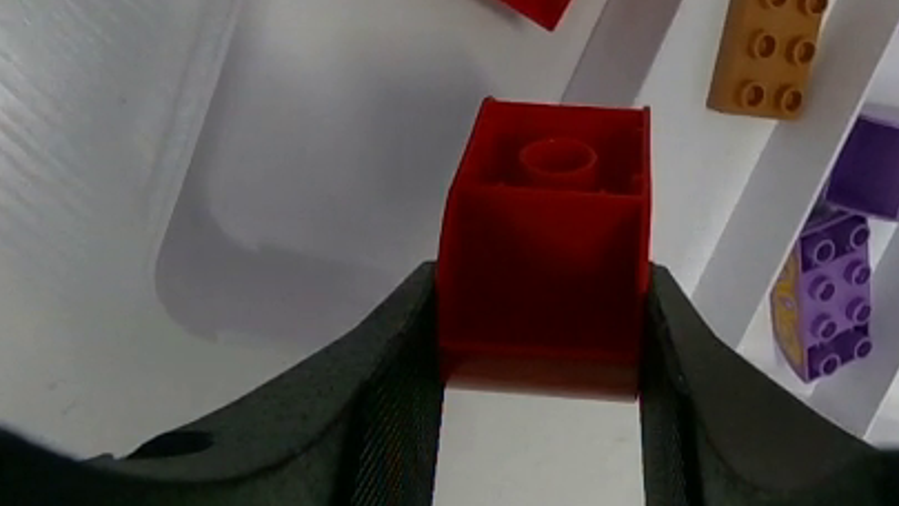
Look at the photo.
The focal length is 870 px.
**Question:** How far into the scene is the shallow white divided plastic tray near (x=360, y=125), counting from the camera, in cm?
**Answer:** 23.5 cm

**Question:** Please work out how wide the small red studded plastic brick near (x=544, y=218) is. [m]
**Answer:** 0.032 m

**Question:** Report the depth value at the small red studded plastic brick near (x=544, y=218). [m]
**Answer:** 0.132 m

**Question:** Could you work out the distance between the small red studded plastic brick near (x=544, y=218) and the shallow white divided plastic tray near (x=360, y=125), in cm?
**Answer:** 11.8 cm

